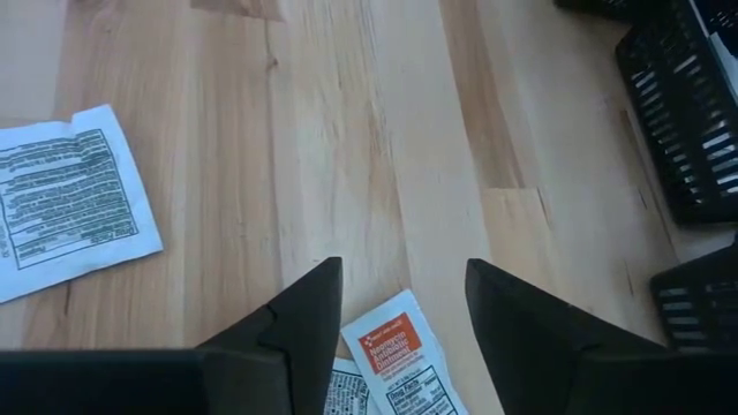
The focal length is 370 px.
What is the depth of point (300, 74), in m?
0.171
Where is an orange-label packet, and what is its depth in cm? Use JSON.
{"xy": [390, 339], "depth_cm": 14.5}
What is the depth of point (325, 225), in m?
0.153
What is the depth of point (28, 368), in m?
0.035
